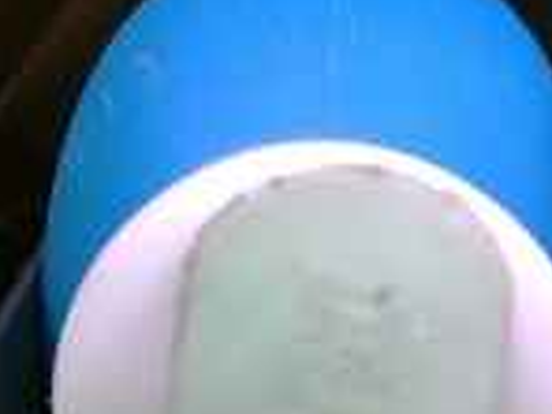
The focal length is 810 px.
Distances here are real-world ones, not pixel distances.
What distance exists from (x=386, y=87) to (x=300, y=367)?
0.081ft

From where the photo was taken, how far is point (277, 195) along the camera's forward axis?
0.062 metres

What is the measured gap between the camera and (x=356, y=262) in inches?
2.46

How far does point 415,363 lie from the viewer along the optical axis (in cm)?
6.4

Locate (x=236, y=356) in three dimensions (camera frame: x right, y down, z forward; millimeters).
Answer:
(-3, 12, 64)

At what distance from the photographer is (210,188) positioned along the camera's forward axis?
0.062 meters

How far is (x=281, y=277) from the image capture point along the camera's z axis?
0.063 m

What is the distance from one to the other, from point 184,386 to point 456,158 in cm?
2.9

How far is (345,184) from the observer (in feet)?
0.202

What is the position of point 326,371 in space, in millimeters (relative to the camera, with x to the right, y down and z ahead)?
(4, 13, 64)

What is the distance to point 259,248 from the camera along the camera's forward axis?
0.062m

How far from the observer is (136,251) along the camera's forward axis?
0.208ft

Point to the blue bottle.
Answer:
(322, 50)
